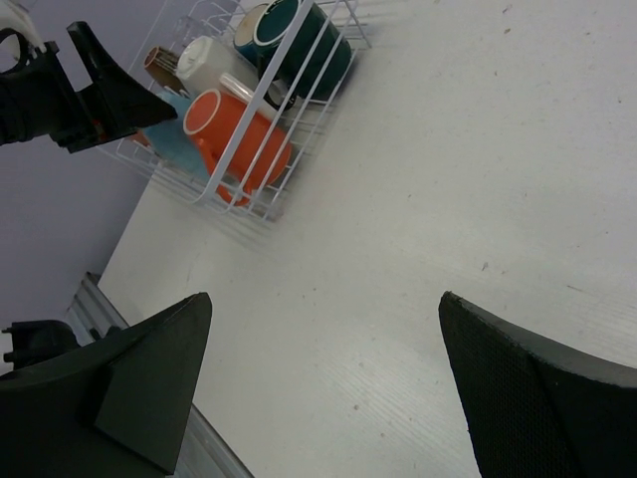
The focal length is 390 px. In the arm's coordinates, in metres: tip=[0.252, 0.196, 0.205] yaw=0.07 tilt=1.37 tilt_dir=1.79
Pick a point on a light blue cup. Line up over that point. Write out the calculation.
Light blue cup: pixel (166, 136)
Spot straight below the gripper: (479, 358)
Error right in the image ≈ -0.286 m
Error up in the image ≈ 0.269 m
Image right, in the arm's axes = (cos(yaw), sin(yaw)) = (cos(0.07), sin(0.07)) = (0.998, 0.070)
Image up, in the arm's axes = (-sin(yaw), cos(yaw)) = (-0.070, 0.998)
Move = error right × image right + error up × image up = -0.286 × (0.998, 0.070) + 0.269 × (-0.070, 0.998) = (-0.304, 0.248) m
New position = tip + move = (0.252, 0.196) + (-0.304, 0.248) = (-0.052, 0.444) m
Length of the move = √((-0.304)² + 0.248²) = 0.392 m
Lined up already (within 0.02 m)? 0.392 ≥ 0.02, so no
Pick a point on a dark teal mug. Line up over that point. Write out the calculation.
Dark teal mug: pixel (277, 17)
Spot straight below the gripper: (479, 358)
Error right in the image ≈ -0.122 m
Error up in the image ≈ 0.359 m
Image right, in the arm's axes = (cos(yaw), sin(yaw)) = (cos(0.07), sin(0.07)) = (0.998, 0.070)
Image up, in the arm's axes = (-sin(yaw), cos(yaw)) = (-0.070, 0.998)
Move = error right × image right + error up × image up = -0.122 × (0.998, 0.070) + 0.359 × (-0.070, 0.998) = (-0.147, 0.350) m
New position = tip + move = (0.252, 0.196) + (-0.147, 0.350) = (0.105, 0.546) m
Length of the move = √((-0.147)² + 0.350²) = 0.380 m
Lined up already (within 0.02 m)? 0.380 ≥ 0.02, so no
